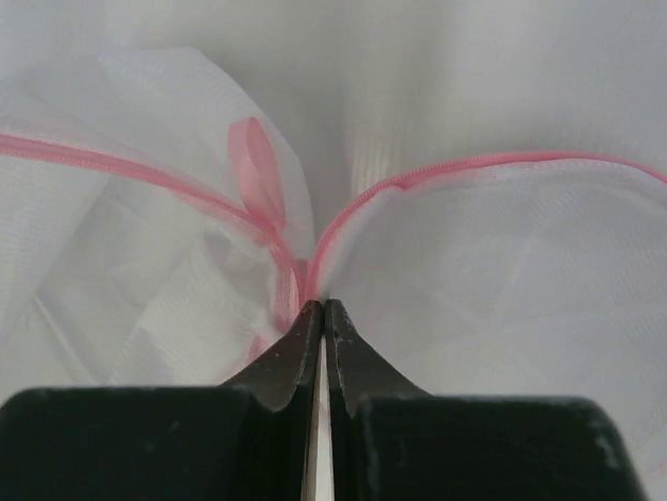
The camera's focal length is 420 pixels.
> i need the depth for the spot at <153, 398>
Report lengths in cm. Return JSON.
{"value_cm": 3.4}
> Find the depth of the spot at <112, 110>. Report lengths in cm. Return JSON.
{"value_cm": 21.0}
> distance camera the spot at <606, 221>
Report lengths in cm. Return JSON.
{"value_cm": 15.4}
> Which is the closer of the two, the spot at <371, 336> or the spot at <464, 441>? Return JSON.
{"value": "spot at <464, 441>"}
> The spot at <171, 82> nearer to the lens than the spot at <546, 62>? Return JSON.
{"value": false}
